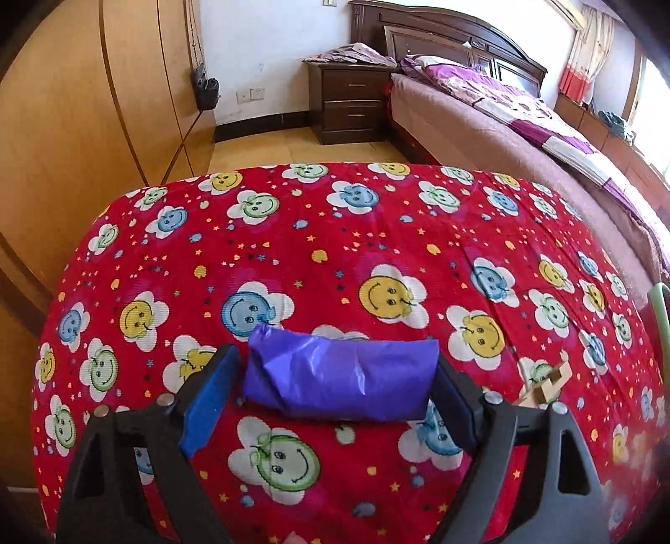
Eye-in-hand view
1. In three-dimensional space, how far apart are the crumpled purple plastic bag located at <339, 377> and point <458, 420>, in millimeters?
46 millimeters
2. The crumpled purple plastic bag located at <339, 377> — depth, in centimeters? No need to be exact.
9 centimeters
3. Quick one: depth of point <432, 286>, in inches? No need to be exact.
6 inches
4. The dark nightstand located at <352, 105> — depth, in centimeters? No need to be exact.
122 centimeters
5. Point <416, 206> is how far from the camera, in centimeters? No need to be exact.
18 centimeters
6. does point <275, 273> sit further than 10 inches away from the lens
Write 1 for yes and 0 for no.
0
